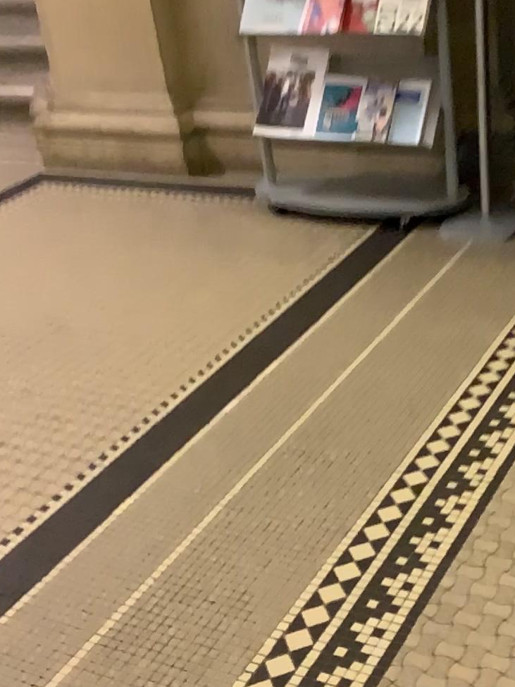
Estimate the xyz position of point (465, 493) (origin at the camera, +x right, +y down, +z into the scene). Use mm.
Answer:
(409, 295, 2181)

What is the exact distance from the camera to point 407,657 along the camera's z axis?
1.81 meters

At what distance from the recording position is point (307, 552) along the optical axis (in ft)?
6.89

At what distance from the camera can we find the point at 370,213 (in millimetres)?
3608

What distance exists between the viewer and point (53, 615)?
6.71 feet

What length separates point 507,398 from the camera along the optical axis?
247 centimetres

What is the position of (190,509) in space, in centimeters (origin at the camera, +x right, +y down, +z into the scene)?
(-13, 33, 228)

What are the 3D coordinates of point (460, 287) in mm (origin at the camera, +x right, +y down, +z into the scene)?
(556, -153, 3032)

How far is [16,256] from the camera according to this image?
3723mm

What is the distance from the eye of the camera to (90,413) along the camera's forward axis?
2680 mm

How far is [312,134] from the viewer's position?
3.54 meters

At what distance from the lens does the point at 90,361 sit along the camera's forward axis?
2931 mm
